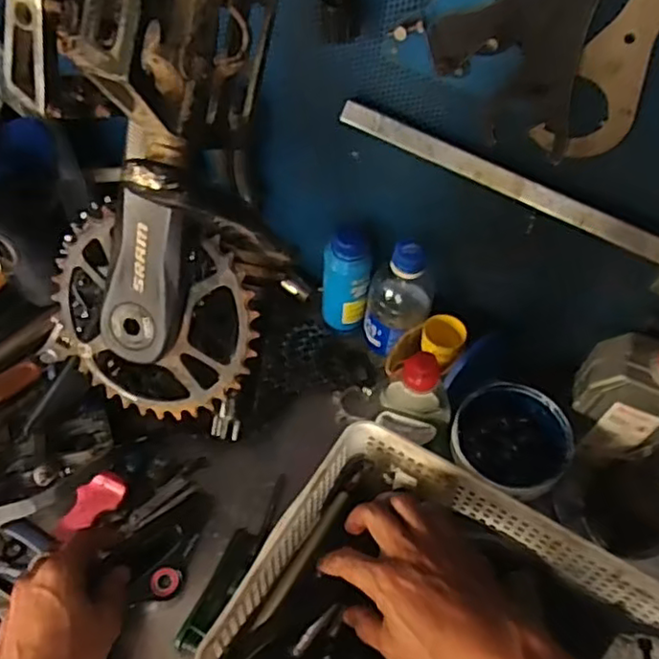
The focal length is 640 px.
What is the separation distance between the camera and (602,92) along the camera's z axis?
0.43 m

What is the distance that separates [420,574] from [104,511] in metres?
0.29

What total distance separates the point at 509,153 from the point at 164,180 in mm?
321

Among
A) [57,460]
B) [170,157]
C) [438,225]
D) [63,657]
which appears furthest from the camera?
[438,225]

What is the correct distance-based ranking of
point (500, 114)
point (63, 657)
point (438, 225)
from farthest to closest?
point (438, 225) → point (500, 114) → point (63, 657)

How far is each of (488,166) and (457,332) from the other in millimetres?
176

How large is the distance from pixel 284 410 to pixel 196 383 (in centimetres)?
24.5

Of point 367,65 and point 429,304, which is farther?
point 429,304

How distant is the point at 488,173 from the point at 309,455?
0.31 metres

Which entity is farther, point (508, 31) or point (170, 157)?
point (508, 31)

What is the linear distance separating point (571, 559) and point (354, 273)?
31.4 cm

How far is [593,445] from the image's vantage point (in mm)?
608

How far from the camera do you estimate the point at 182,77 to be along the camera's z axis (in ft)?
0.80

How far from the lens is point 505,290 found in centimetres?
62.5

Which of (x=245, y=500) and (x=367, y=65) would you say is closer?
(x=367, y=65)

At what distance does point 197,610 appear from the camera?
20.78 inches

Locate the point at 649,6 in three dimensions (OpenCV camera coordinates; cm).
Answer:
(19.1, -19.2, 38.2)

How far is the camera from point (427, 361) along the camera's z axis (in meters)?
0.52

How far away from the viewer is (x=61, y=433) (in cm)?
57.4

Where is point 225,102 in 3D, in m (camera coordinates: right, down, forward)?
(-0.048, -0.104, 0.295)

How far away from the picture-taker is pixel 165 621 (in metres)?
0.54

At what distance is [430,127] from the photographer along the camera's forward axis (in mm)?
504

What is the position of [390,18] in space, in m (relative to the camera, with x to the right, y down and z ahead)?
(0.043, -0.221, 0.457)
